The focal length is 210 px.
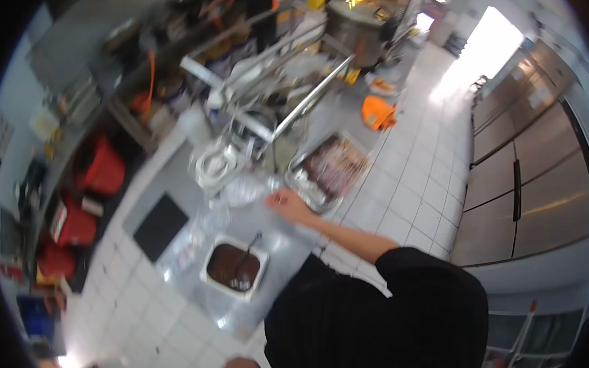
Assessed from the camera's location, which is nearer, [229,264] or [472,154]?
[229,264]

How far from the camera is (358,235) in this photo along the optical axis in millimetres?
494

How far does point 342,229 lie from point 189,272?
1.750ft

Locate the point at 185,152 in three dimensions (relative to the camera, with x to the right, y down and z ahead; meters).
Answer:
(-0.438, -0.126, 0.744)

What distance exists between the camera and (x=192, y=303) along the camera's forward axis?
0.63m

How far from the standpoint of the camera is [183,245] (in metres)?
0.65

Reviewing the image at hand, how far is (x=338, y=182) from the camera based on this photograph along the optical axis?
2.356 ft

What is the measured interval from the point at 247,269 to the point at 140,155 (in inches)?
66.54

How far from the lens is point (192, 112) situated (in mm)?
750

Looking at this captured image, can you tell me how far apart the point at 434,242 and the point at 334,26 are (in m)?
1.91

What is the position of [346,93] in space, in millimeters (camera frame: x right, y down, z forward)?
(271, -476, 990)

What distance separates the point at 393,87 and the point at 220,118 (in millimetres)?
967

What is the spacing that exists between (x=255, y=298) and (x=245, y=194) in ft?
1.19

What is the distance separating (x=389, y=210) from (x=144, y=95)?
90.46 inches

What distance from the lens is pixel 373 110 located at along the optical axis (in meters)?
0.88

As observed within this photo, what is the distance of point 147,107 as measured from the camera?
4.352 feet

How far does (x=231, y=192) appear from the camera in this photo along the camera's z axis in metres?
0.70

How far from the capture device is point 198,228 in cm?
68.0

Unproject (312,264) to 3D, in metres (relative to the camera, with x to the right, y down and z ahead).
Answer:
(0.071, 0.318, 0.771)
